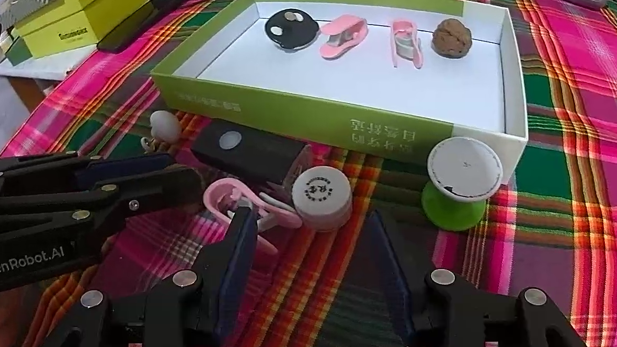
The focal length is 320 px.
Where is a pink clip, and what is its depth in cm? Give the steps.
Pixel: (348, 30)
Endpoints: (332, 21), (350, 48)
Size in pixels = sqrt((350 - 332)^2 + (48 - 21)^2) = 32 px
Physical size: about 2.5 cm
Depth = focal length * physical size / size in pixels = 320 * 2.5 / 32 = 25.0 cm
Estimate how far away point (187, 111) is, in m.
0.227
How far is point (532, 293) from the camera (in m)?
0.062
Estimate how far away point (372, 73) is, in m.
0.226
